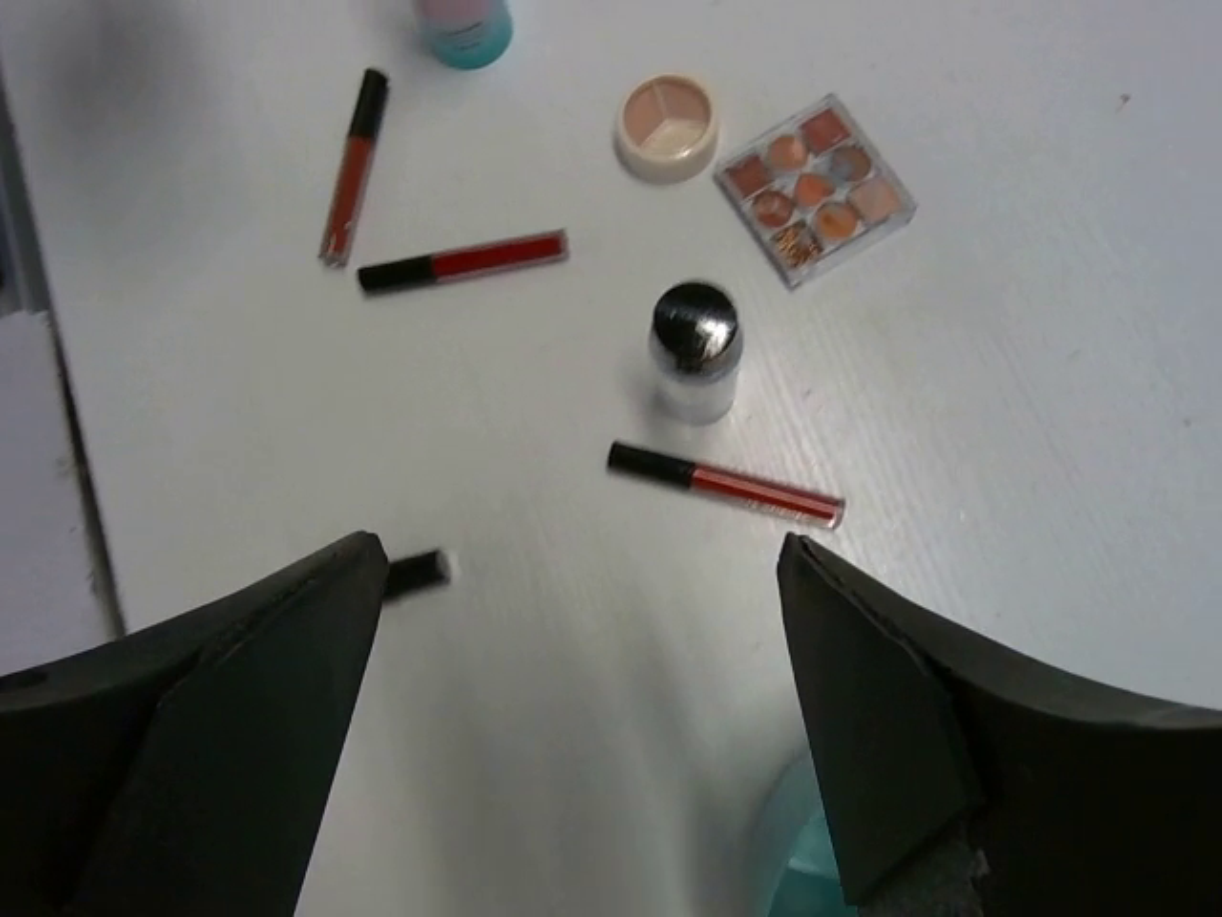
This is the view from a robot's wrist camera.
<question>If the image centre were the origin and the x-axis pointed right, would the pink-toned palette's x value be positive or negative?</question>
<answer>positive</answer>
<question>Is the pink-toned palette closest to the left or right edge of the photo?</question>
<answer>right</answer>
